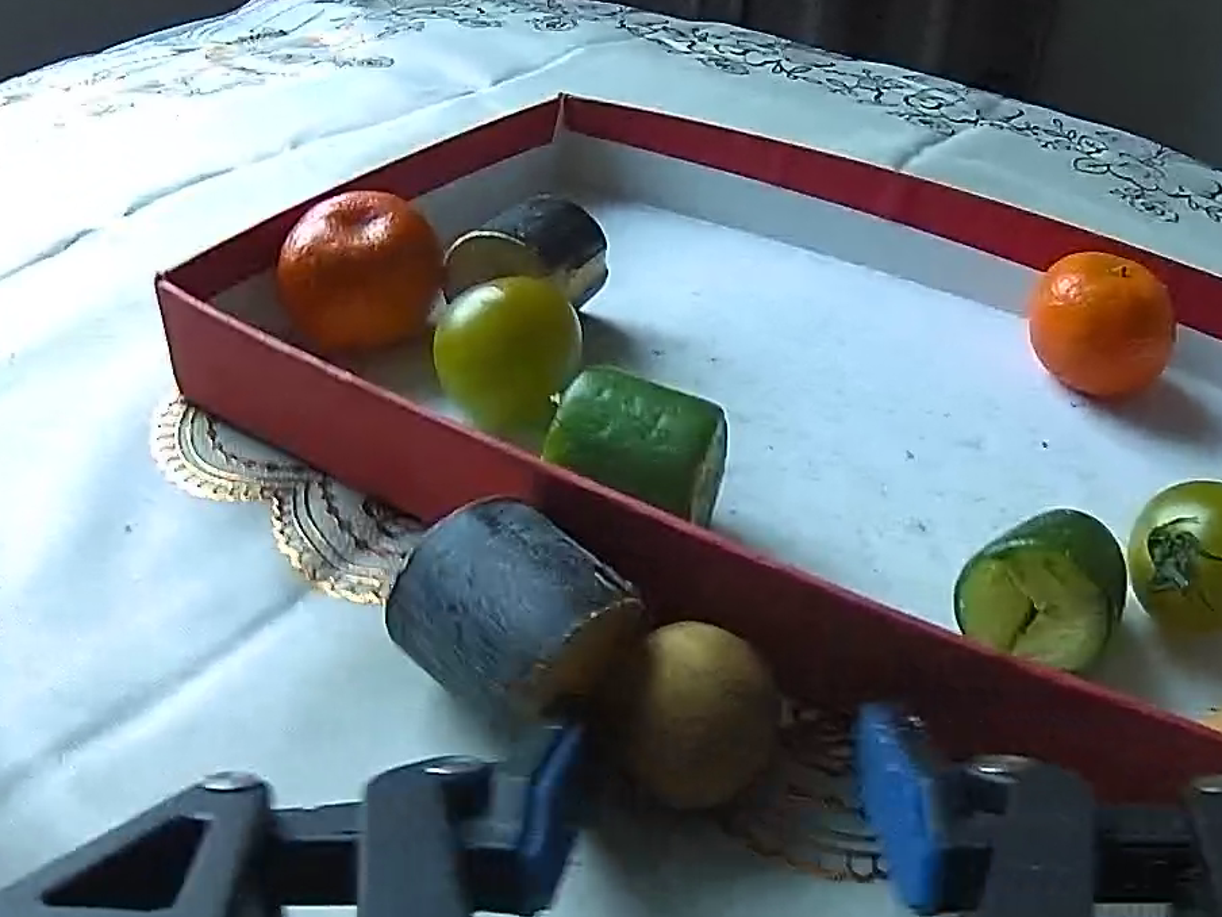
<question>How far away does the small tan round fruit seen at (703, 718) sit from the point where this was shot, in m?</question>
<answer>0.149 m</answer>
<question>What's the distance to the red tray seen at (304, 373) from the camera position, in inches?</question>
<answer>7.7 in</answer>
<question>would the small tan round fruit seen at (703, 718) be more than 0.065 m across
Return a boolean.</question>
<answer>false</answer>
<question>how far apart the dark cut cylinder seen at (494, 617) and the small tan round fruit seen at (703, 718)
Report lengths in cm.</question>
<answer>3.5 cm</answer>
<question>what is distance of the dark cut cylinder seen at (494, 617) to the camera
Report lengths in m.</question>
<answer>0.152 m</answer>
